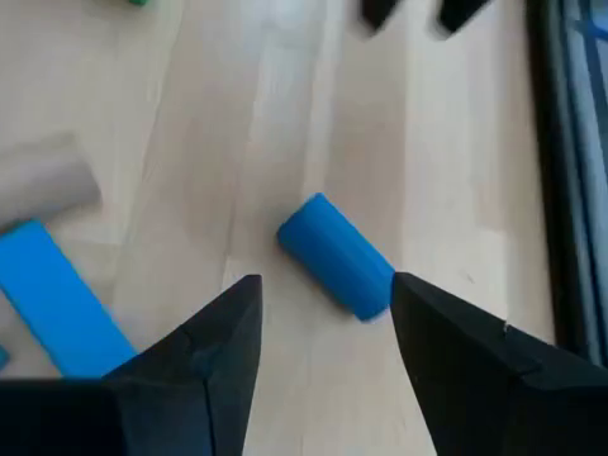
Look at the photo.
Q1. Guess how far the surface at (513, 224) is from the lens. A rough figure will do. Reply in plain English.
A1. 259 mm from the camera.

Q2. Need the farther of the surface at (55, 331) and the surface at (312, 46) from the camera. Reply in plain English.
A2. I'd go with the surface at (312, 46).

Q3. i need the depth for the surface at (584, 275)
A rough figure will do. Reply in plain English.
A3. The surface at (584, 275) sits about 246 mm away.

